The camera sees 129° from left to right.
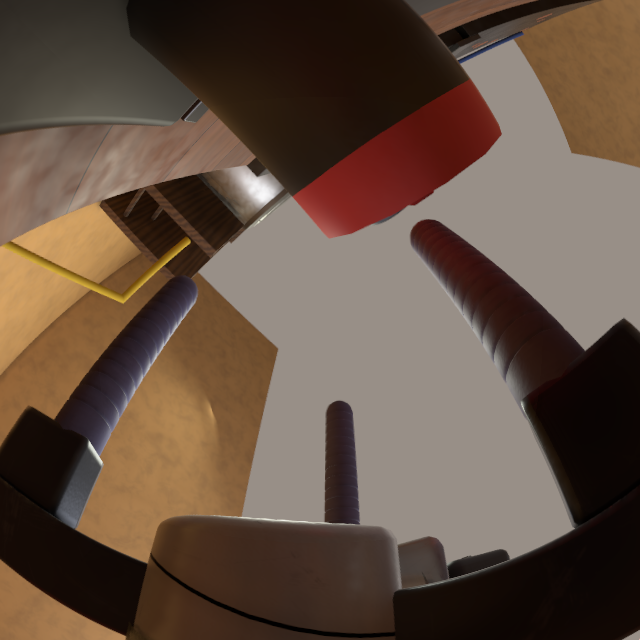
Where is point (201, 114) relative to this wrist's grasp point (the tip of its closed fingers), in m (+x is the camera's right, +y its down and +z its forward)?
(-0.082, -0.147, 0.013)

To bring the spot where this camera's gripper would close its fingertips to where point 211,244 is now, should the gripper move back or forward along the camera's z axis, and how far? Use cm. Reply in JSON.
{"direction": "forward", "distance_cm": 141.7}

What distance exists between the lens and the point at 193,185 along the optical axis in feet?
5.682

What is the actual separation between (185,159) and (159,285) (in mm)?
3866

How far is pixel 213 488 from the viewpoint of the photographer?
2.523 meters

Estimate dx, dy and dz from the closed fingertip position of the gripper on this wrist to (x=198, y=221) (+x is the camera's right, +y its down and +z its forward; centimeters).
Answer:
(-74.2, -60.3, 142.1)

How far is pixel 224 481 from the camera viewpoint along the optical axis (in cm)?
269.0

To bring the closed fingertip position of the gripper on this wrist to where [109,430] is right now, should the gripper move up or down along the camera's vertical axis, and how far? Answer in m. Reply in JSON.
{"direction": "down", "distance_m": 0.032}

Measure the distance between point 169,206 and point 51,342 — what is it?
75.38 inches

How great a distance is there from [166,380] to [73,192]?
10.662 feet

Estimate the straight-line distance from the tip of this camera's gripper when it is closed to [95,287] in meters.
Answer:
0.546

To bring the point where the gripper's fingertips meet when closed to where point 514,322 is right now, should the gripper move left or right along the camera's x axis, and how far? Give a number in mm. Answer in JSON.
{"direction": "right", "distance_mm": 41}

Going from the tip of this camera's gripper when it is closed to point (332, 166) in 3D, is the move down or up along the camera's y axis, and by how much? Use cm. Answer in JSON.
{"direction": "up", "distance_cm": 2.8}

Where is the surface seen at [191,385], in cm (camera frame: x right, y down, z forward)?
(-154.2, 78.6, 311.0)

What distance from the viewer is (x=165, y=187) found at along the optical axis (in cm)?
143.0

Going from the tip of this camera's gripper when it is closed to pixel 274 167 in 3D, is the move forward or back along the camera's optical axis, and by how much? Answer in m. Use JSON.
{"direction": "back", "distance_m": 0.083}

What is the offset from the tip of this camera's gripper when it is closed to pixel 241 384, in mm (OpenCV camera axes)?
(-1108, 913, 3704)

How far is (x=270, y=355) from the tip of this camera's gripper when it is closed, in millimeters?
4793

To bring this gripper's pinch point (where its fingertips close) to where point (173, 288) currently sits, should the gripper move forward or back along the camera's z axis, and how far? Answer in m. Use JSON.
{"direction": "back", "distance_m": 0.029}

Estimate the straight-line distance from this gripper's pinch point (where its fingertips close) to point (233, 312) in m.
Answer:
4.690
